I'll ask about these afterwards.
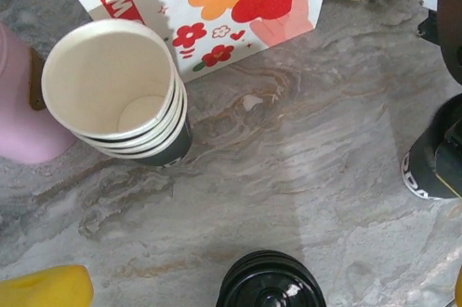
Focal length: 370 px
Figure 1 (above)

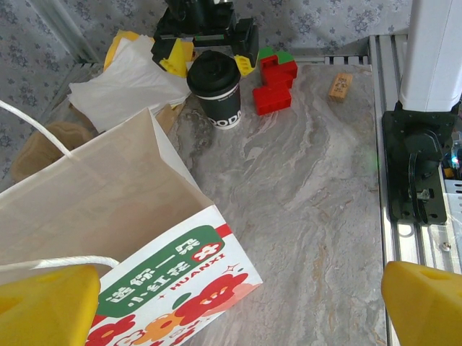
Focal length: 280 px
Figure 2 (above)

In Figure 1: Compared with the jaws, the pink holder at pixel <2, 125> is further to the left in the image.
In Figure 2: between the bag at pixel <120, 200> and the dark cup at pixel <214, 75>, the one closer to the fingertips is the bag.
